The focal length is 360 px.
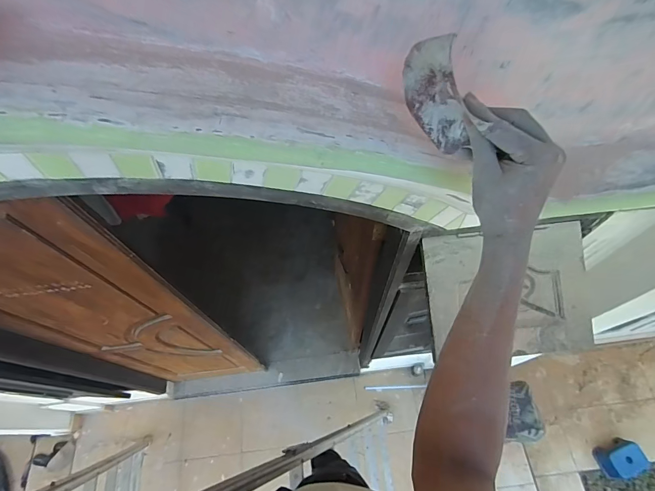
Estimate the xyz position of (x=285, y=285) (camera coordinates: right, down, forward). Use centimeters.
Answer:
(-34.4, 32.8, 290.3)

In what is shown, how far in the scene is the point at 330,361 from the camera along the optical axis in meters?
2.76

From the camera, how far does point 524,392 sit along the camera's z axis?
231.6 centimetres

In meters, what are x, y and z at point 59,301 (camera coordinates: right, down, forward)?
(-0.869, 0.181, 1.154)

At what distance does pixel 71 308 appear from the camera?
1.21m

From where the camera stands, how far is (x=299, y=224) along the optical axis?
9.443ft

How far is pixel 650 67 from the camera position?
46.2 centimetres

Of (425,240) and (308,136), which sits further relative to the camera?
(425,240)

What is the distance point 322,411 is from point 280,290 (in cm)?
96.4

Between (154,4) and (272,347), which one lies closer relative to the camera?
(154,4)

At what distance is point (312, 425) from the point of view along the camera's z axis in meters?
2.57

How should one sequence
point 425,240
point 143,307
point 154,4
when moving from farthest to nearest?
1. point 143,307
2. point 425,240
3. point 154,4

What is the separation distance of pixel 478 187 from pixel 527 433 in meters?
2.53

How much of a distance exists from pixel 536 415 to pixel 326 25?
263.9 cm

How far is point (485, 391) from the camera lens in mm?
352

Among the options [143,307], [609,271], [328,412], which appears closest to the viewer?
[609,271]

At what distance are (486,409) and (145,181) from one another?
0.54 metres

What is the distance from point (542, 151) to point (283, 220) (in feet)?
8.64

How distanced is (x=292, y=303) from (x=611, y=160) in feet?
8.18

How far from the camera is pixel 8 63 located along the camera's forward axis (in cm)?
31.7

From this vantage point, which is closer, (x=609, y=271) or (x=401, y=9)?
(x=401, y=9)

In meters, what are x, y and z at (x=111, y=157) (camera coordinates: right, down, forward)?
(-0.288, -0.117, 0.475)

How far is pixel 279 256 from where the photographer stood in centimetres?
291.2
